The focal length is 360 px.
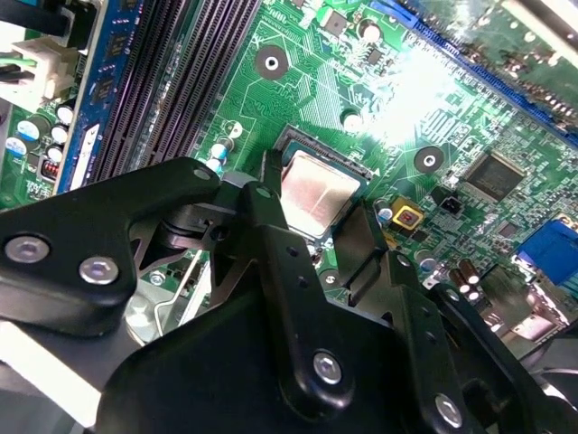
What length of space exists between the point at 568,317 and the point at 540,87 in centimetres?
11.2

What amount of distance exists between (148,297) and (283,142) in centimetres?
12.3

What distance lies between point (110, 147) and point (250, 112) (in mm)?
57

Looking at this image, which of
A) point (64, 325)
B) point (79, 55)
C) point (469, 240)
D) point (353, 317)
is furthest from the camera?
point (469, 240)

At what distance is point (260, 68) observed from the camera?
132mm

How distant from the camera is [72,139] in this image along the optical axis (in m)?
0.114

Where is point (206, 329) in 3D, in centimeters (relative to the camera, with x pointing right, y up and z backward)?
(-1.5, -2.1, -6.7)

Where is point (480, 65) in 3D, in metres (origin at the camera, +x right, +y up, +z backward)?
(0.061, 0.048, -0.113)

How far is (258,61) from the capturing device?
130 millimetres

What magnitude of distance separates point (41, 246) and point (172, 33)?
0.090m

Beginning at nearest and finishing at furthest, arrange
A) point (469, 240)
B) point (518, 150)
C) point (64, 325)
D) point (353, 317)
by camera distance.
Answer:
point (64, 325)
point (353, 317)
point (518, 150)
point (469, 240)

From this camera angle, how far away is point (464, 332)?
0.352ft

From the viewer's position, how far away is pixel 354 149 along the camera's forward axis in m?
0.148

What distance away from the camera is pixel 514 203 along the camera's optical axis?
16.0 cm

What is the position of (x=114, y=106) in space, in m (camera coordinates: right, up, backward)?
(-0.065, 0.040, -0.132)

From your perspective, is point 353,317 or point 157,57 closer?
point 353,317

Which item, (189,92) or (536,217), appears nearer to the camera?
(189,92)

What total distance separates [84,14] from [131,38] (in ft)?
0.049

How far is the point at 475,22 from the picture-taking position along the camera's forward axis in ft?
0.249

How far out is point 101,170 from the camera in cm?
14.7

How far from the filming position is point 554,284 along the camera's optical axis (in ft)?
0.492

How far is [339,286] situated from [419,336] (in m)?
0.102

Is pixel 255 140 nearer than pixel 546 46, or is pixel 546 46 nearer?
pixel 546 46
